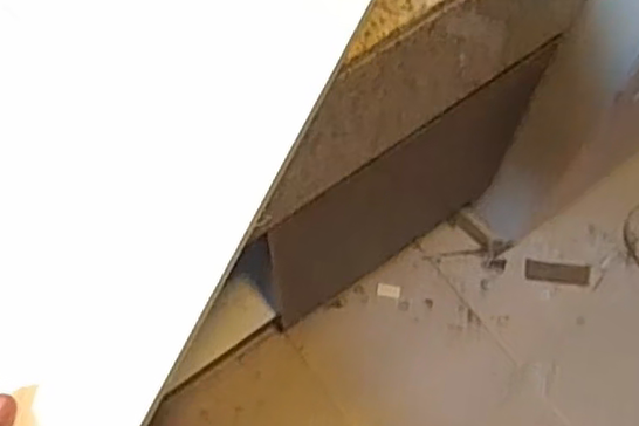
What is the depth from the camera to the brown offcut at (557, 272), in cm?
142.1
